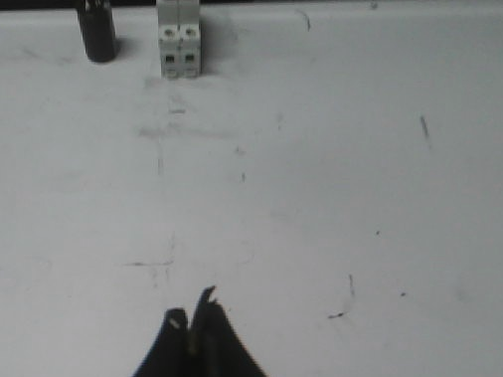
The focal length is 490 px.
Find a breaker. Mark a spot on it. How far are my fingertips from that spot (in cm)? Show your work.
Where the fingertips would meet: pixel (200, 345), depth ≈ 11.7 cm
Breaker: pixel (185, 18), depth ≈ 41.2 cm
Ahead = object depth − fingertip depth = 41.2 − 11.7 = 29.5 cm
Right of the fingertips ≈ -0.5 cm
Down from the fingertips ≈ -19.3 cm
Straight-line distance = √(ahead² + right² + down²) = √(29.5² + (-0.5)² + (-19.3)²) = 35.3 cm
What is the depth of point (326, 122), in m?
0.421
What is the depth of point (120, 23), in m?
0.487
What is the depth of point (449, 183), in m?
0.387
